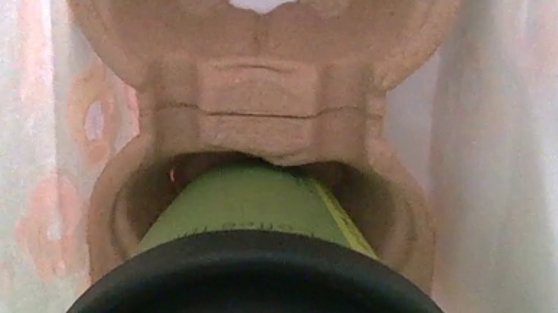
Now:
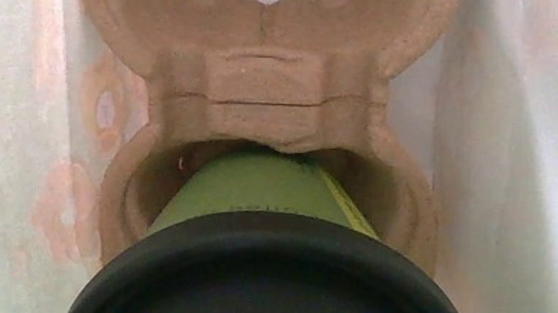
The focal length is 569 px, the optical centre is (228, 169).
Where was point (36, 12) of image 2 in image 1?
[23, 22]
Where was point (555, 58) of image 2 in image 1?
out of view
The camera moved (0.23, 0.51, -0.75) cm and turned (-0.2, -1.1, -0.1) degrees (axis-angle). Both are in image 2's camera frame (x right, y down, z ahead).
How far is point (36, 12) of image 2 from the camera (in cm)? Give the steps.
In image 1: (23, 22)
Lens distortion: small
Corrected for the turn = (23, 22) rotated by (0.2, 1.1, 0.1) degrees = (35, 21)
Disparity in y = 21 - 12 = 9 px, too small to triangulate
Depth ~ 20.7 cm
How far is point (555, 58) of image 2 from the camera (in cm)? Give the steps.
In image 1: out of view, so can't triangulate
Depth ~ 18.3 cm
